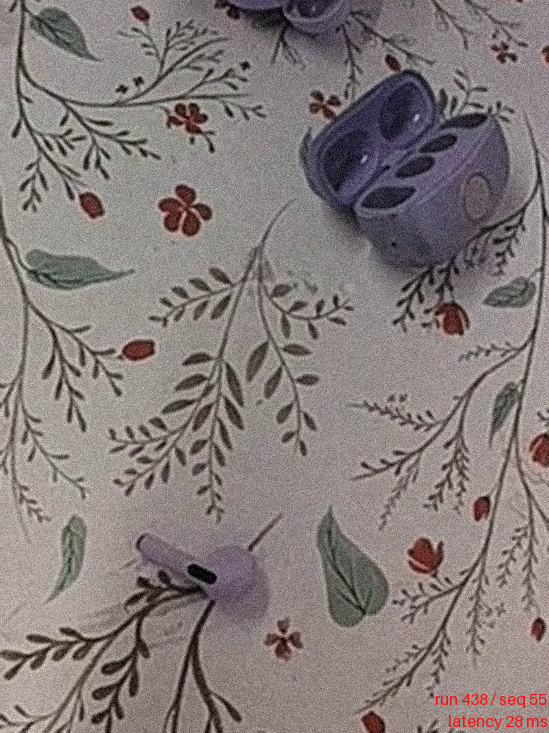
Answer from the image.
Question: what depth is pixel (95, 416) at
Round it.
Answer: 0.21 m from the camera.

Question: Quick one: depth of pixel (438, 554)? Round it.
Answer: It's 0.22 m away.

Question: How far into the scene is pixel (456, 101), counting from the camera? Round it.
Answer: Depth: 0.27 m.

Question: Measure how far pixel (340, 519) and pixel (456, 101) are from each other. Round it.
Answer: It's about 0.16 m.

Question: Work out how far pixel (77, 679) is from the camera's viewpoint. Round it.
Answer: About 0.18 m from the camera.

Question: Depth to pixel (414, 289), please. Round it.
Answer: Approximately 0.24 m.

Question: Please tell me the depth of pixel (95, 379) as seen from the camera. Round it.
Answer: 0.21 m from the camera.

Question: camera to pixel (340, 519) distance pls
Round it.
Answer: Estimated at 0.21 m.

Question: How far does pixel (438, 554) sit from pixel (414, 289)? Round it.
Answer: Straight line: 0.08 m.

